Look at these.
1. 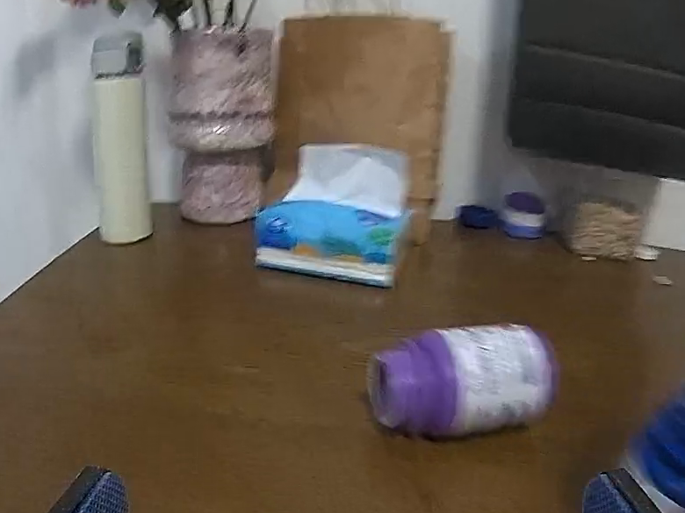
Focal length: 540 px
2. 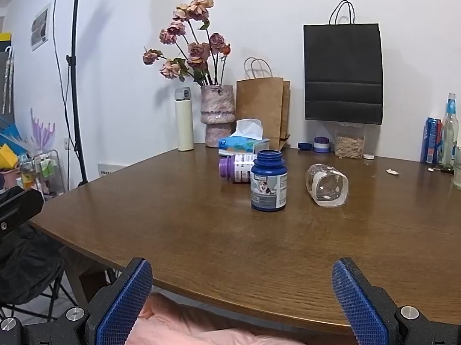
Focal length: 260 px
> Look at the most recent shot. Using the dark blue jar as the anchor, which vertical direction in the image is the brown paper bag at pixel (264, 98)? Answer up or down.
up
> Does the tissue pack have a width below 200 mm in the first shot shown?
yep
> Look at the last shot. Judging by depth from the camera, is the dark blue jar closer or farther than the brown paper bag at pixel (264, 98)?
closer
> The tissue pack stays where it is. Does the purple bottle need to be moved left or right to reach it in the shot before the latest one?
left
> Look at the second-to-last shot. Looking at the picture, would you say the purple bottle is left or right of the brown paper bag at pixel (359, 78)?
right
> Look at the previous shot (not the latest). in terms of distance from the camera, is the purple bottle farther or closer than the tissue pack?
closer
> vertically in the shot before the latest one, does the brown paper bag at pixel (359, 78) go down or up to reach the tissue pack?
down
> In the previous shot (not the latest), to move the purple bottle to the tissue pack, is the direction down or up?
up
